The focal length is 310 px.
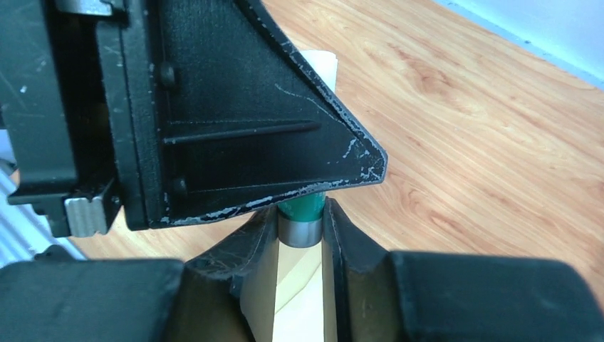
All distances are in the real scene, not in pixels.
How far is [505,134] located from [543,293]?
1.770 ft

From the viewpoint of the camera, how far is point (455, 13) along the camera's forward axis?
550mm

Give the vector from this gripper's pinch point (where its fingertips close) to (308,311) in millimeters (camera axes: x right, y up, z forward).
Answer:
(19, -173, 260)

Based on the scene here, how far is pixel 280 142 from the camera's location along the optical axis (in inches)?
3.76

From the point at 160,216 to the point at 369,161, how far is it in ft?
0.231

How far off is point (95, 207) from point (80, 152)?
0.012 metres

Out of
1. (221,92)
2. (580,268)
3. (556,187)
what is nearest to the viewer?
(221,92)

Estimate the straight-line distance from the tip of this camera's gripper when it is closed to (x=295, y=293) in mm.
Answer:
308

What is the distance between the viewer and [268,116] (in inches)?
3.60

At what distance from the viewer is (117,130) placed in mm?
65

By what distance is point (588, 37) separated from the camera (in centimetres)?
47.3

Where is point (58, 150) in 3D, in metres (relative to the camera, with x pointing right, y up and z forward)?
(-0.048, 0.004, 0.060)

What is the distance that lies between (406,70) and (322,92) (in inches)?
18.99

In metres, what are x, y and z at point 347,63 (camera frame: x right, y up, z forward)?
(0.085, 0.183, 0.526)

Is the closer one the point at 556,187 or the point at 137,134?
the point at 137,134

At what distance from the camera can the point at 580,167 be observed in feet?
1.493

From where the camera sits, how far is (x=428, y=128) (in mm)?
484

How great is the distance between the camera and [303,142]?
9.8 cm

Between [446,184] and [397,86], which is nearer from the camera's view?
[446,184]

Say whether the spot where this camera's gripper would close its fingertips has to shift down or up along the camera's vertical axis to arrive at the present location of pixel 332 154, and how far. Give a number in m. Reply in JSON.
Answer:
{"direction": "up", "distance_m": 0.023}

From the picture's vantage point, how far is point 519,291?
0.104 ft

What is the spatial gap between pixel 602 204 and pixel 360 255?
1.814ft

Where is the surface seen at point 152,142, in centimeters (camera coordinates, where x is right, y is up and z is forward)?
(-3.3, 0.6, 6.9)

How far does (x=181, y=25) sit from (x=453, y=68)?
54.7cm

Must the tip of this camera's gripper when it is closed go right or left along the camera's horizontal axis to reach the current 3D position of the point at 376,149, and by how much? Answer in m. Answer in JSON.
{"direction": "right", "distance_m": 0.034}

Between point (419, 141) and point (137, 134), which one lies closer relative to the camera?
point (137, 134)

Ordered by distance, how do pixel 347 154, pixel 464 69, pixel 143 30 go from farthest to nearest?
pixel 464 69, pixel 347 154, pixel 143 30
